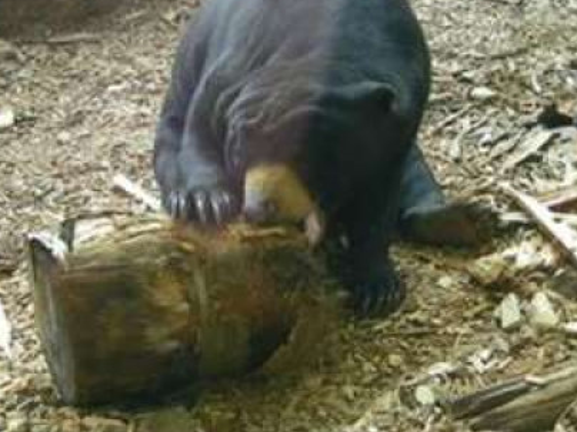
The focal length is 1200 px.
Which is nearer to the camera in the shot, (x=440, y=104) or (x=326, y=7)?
(x=326, y=7)

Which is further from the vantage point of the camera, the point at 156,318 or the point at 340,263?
the point at 340,263

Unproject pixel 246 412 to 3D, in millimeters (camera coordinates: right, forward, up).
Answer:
(-92, 2666, -432)

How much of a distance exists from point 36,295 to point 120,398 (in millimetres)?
292

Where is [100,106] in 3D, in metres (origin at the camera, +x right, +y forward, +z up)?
(-0.73, 4.63, 0.43)

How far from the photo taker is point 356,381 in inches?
109

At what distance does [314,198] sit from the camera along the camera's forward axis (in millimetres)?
2881

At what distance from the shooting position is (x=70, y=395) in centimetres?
265

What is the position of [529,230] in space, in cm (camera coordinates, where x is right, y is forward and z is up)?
(67, 333, -4)

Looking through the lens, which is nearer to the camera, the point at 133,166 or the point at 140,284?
the point at 140,284

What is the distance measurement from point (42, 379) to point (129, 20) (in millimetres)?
3104

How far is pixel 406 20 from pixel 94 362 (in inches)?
51.9

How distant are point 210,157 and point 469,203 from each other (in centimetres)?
73

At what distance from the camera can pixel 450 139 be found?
4.06 metres

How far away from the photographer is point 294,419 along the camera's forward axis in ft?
8.63

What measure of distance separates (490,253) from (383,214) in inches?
15.5

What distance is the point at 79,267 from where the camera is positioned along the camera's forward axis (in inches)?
97.9

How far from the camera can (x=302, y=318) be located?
9.14ft

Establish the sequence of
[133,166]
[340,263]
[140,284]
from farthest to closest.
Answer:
[133,166]
[340,263]
[140,284]

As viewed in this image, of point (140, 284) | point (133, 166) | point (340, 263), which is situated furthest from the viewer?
point (133, 166)

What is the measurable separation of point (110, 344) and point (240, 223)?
44 cm

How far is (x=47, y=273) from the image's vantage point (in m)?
2.50

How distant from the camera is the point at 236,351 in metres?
2.69
